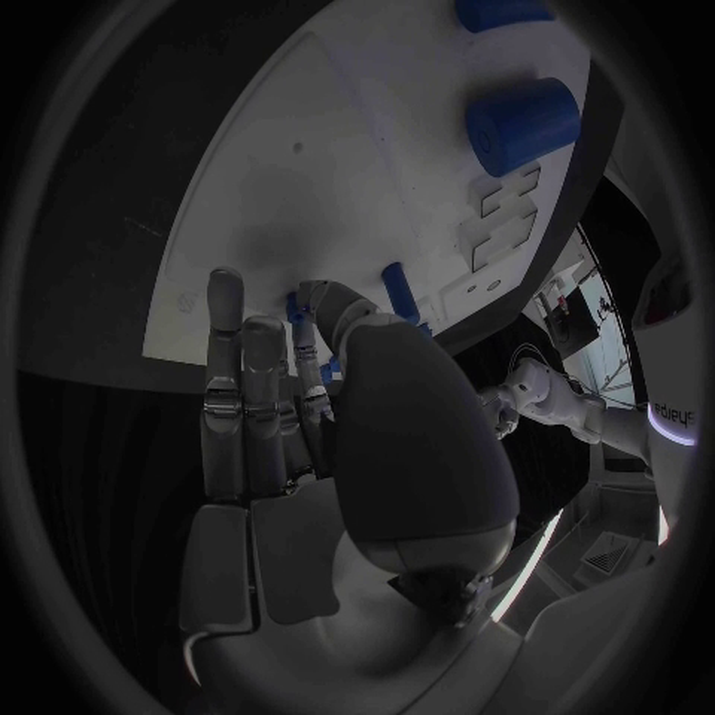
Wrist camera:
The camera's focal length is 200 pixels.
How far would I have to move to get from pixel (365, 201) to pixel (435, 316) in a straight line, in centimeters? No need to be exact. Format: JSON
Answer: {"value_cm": 21}
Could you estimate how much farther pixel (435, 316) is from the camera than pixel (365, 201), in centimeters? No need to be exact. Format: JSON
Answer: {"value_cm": 18}
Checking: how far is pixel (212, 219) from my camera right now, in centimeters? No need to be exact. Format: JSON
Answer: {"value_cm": 6}
